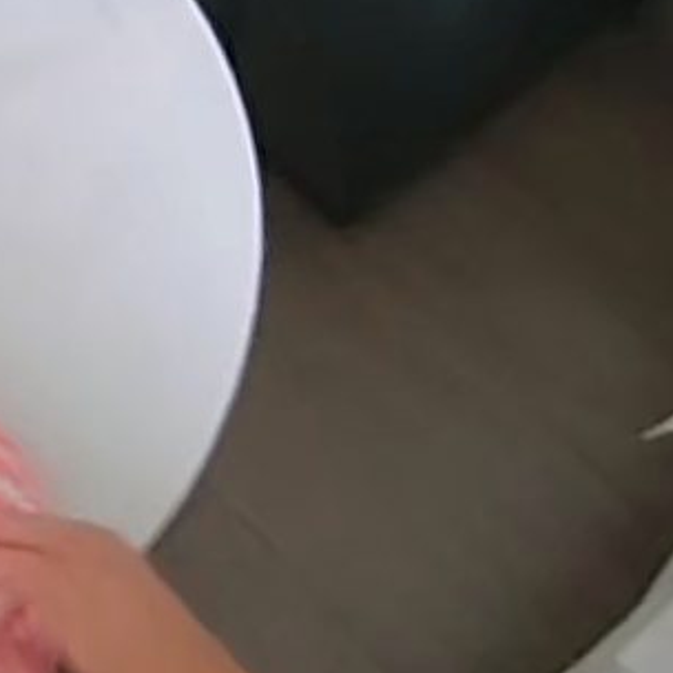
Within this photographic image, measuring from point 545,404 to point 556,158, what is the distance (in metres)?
0.242

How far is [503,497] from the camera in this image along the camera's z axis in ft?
3.906

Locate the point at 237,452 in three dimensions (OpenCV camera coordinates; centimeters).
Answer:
(-9.0, 10.6, 120.4)

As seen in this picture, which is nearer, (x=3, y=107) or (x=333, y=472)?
(x=3, y=107)

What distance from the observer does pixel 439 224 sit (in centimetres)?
130.7

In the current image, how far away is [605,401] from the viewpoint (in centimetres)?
120.5

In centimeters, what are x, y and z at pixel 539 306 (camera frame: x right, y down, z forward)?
(18.8, -2.7, 126.5)

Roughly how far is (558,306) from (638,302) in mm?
72

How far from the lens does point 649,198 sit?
1.262 metres

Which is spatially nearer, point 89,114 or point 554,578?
point 89,114

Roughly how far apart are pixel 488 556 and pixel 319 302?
0.285 m

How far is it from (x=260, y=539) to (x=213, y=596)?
2.57 inches

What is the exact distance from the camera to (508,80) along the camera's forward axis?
129.9cm

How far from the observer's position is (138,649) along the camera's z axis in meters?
0.481

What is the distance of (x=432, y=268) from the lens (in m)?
1.287

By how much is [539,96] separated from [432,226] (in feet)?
0.517

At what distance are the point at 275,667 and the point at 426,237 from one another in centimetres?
44.0

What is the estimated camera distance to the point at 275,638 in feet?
3.759

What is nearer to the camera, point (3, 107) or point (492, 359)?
point (3, 107)

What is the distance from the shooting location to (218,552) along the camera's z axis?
3.844 ft

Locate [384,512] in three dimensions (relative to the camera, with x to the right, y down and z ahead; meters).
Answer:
(0.042, 0.157, 1.187)
